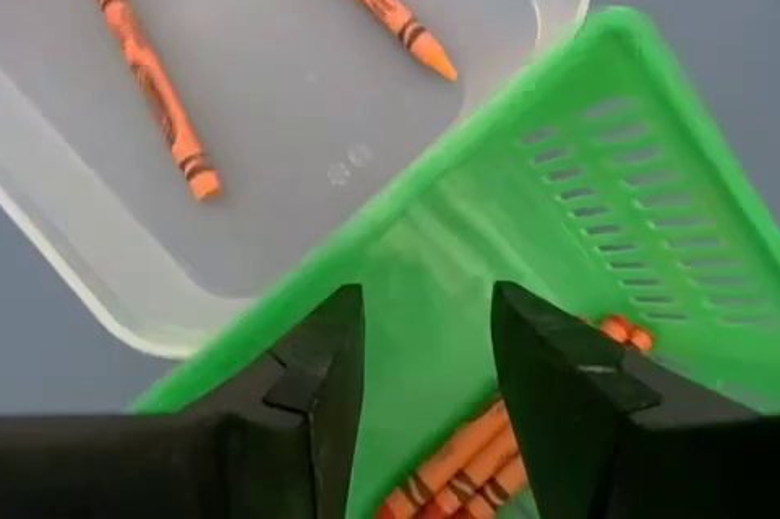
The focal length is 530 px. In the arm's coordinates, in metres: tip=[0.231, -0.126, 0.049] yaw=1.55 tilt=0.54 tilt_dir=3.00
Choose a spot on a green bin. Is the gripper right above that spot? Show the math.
Green bin: at (639, 213)
Going straight down, the gripper lands at: (402, 318)
Error right in the image ≈ 0.063 m
Error up in the image ≈ 0.029 m
Image right, in the arm's axes = (cos(yaw), sin(yaw)) = (cos(1.55), sin(1.55)) = (0.021, 1.000)
Image up, in the arm's axes = (-sin(yaw), cos(yaw)) = (-1.000, 0.021)
Move = error right * image right + error up * image up = 0.063 * (0.021, 1.000) + 0.029 * (-1.000, 0.021) = (-0.028, 0.064) m
Goal = tip + move = (0.231, -0.126) + (-0.028, 0.064) = (0.203, -0.062) m
Length of the move = sqrt((-0.028)^2 + 0.064^2) = 0.070 m
Lined up (within 0.02 m)? 0.070 >= 0.02, so no
